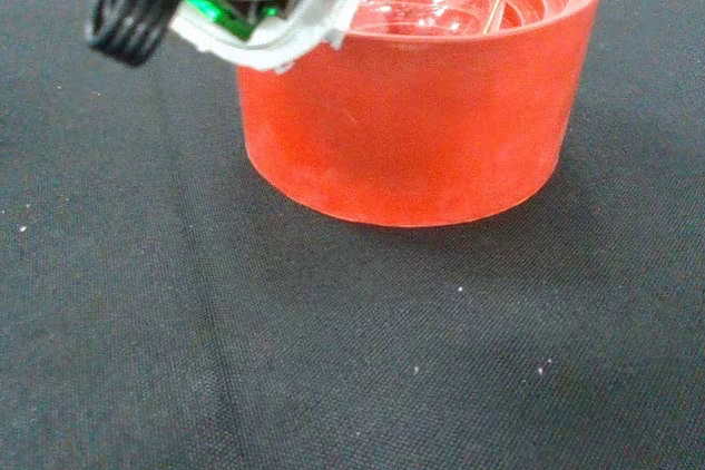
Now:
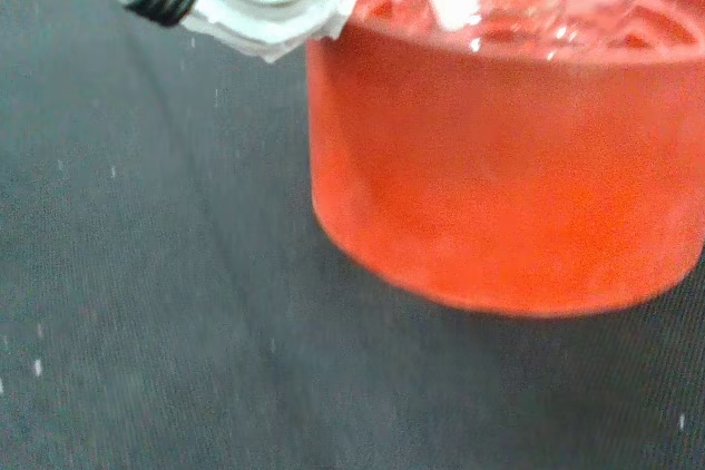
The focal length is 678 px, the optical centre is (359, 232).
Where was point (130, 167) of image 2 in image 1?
[111, 98]
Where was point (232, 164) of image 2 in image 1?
[191, 99]
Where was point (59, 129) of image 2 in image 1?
[61, 64]
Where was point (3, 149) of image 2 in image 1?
[16, 79]
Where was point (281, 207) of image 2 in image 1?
[220, 136]
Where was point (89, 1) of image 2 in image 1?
out of view
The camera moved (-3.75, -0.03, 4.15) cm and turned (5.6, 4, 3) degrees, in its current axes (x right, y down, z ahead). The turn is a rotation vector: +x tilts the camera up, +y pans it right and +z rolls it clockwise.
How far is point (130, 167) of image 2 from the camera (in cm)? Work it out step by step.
In image 1: (111, 98)
Lens distortion: small
Corrected for the turn = (111, 98) rotated by (-5.6, -4, -3) degrees = (55, 177)
Shift in x = 55 − 130 = -75 px
Pixels from centre = 55 − 359 = -304 px
Depth = (focal length × move right − pixels from centre × move ahead) / shift = (678 × (-3.75) − (-304) × 4.15) / (-75) = (-2542.5 − (-1261.6)) / (-75) = -1280.9 / (-75) = 17.1 cm
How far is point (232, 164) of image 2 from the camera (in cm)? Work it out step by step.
In image 1: (191, 99)
Lens distortion: small
Corrected for the turn = (191, 99) rotated by (-5.6, -4, -3) degrees = (137, 175)
Shift in x = 137 − 232 = -95 px
Pixels from centre = 137 − 359 = -222 px
Depth = (focal length × move right − pixels from centre × move ahead) / shift = (678 × (-3.75) − (-222) × 4.15) / (-95) = (-2542.5 − (-921.3)) / (-95) = -1621.2 / (-95) = 17.1 cm
